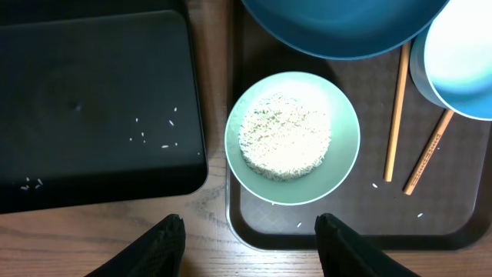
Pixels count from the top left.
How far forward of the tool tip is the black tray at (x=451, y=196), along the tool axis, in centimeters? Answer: Estimated 15 centimeters.
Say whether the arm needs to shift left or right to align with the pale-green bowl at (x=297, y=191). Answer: I'm going with right.
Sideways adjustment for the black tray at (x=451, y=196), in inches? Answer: 9 inches right, roughly.
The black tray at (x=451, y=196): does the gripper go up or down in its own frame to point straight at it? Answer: In the tool frame, pointing straight at the black tray at (x=451, y=196) requires the gripper to move down.
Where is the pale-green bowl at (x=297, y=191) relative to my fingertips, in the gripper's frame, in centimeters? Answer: Move 5 centimeters right, 8 centimeters down and 13 centimeters forward.
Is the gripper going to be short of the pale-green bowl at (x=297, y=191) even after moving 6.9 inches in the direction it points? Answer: no
